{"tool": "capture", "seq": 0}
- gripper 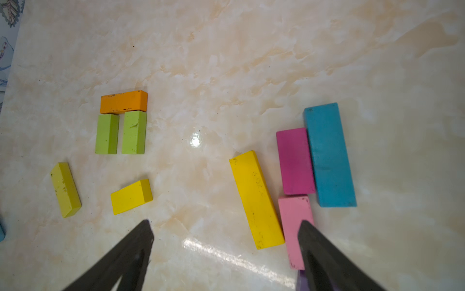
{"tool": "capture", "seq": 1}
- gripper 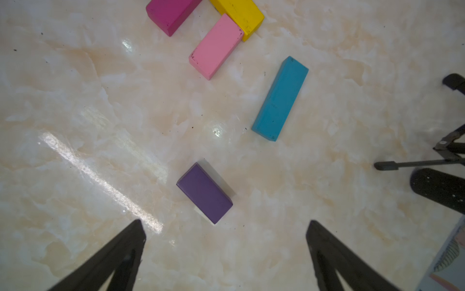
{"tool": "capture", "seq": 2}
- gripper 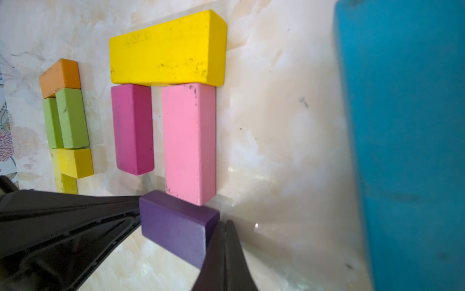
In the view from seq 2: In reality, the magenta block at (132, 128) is 3.0 cm wide.
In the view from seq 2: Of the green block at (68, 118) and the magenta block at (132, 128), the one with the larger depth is the green block.
